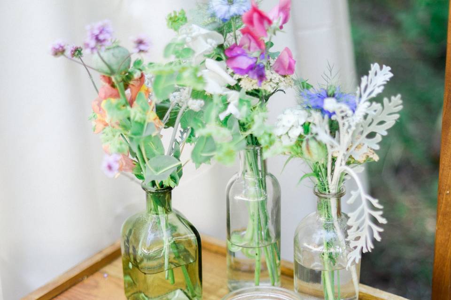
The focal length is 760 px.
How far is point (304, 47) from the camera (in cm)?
102.5
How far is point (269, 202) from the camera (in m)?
0.866
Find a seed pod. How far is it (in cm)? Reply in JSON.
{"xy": [112, 60], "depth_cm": 70.2}
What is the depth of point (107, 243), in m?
1.035
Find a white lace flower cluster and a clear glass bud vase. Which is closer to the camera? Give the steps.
White lace flower cluster: at (267, 83), depth ~ 75.7 cm
Clear glass bud vase: at (253, 224), depth ~ 84.9 cm
Comparison: 75.7 < 84.9
Closer to the camera: white lace flower cluster
